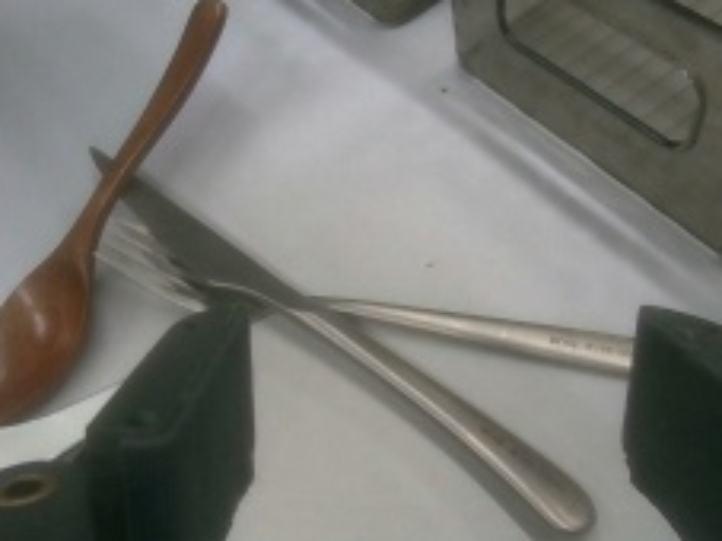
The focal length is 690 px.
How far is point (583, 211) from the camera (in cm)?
24.1
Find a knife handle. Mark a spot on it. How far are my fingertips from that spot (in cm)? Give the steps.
Where the fingertips would meet: pixel (432, 346), depth ≈ 11.2 cm
Knife handle: pixel (539, 482), depth ≈ 18.9 cm
Forward = object depth - fingertip depth = 18.9 - 11.2 = 7.7 cm
Right of the fingertips ≈ 3.5 cm
Down from the fingertips ≈ 4.2 cm
Straight-line distance = sqrt(forward^2 + right^2 + down^2) = sqrt(7.7^2 + 3.5^2 + 4.2^2) = 9.4 cm
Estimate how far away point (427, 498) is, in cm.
19.9
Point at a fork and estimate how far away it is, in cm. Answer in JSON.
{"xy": [586, 348], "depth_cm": 21.2}
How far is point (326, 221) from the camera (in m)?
0.26
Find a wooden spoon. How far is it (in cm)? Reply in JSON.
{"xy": [23, 354], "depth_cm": 23.0}
